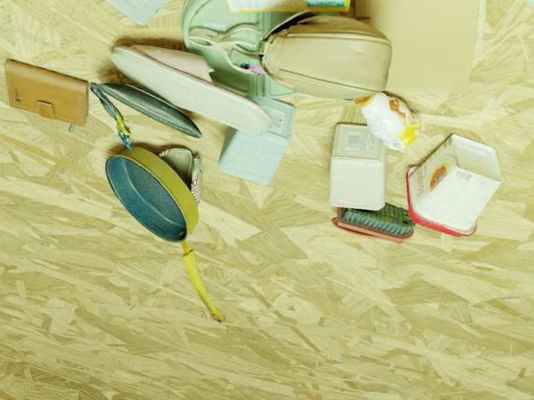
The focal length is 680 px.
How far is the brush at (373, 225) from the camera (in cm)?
120.8
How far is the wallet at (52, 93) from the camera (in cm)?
111.3
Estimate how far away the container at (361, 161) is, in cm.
105.7
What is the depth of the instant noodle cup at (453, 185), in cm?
103.8
